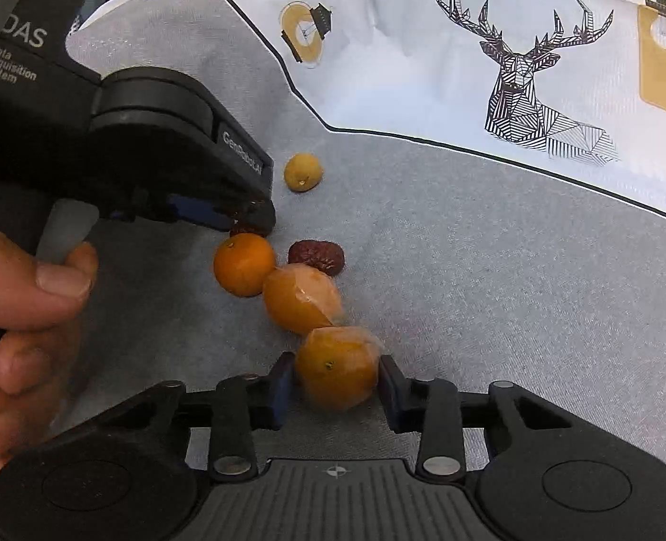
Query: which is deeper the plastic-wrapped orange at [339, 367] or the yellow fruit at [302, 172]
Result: yellow fruit
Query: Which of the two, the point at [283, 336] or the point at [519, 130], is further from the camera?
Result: point at [519, 130]
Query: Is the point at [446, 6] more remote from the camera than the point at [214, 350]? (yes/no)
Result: yes
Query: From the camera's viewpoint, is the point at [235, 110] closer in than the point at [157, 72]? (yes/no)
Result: no
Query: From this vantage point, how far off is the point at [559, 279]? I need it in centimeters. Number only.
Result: 17.9
